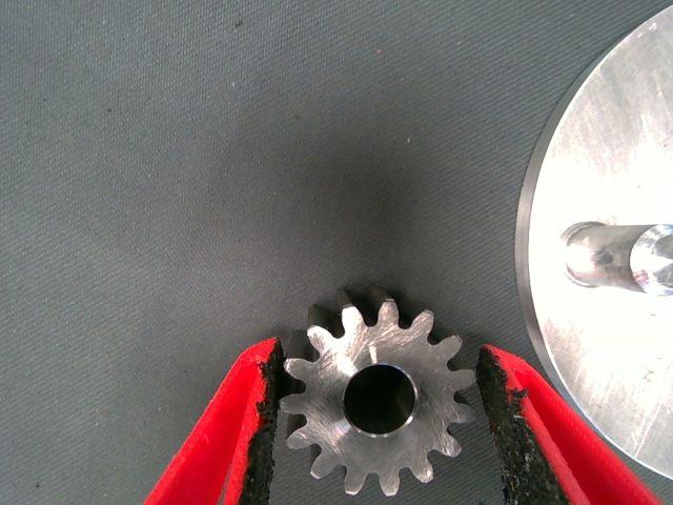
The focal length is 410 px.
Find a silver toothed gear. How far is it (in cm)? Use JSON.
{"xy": [380, 407], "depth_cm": 8.6}
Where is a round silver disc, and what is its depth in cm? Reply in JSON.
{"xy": [602, 163], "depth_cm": 10.4}
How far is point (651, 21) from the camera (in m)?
0.10
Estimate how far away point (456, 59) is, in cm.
10.7
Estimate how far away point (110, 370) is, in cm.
10.4
